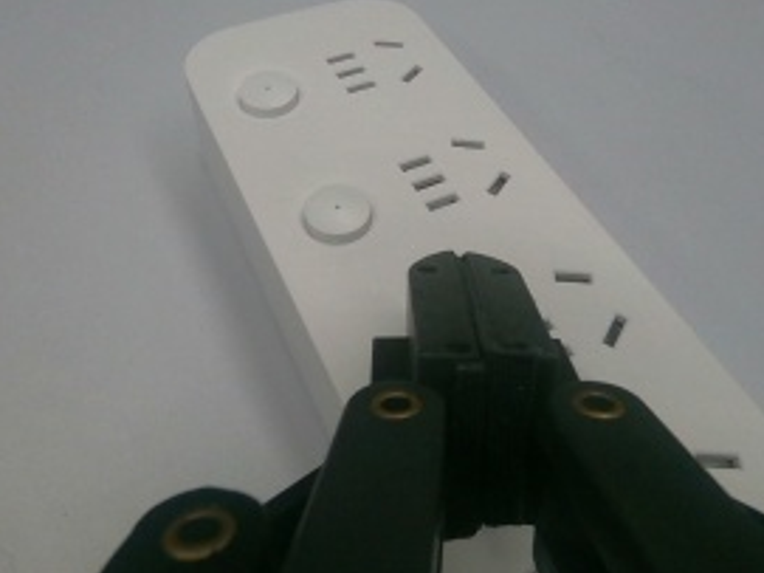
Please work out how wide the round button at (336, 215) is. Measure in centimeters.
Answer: 1.4 cm
